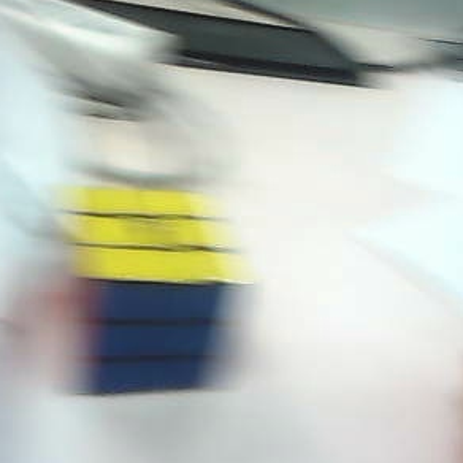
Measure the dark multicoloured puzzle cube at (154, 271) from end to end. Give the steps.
Real size ≈ 7.8 cm
Edges: (150, 190), (162, 388)
Apparent size = √((162 - 150)² + (388 - 190)²) = 198 px
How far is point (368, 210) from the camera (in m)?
0.441
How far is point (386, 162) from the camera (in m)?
0.499
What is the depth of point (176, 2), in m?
0.668
